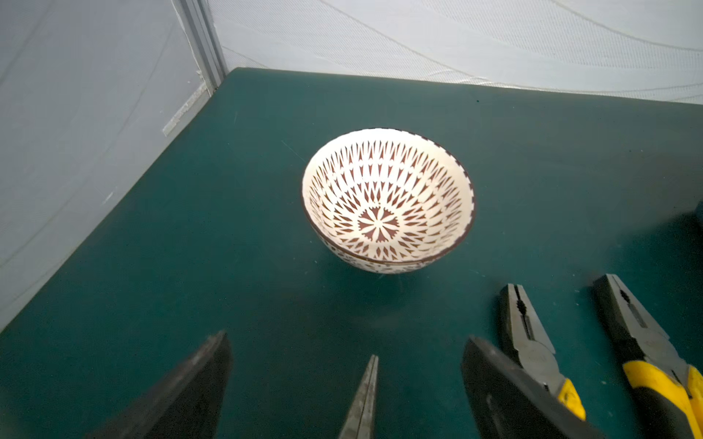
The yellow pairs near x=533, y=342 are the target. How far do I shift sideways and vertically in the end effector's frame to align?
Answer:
Right 0.109 m, then down 0.041 m.
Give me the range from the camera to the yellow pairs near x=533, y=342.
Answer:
0.145 m.
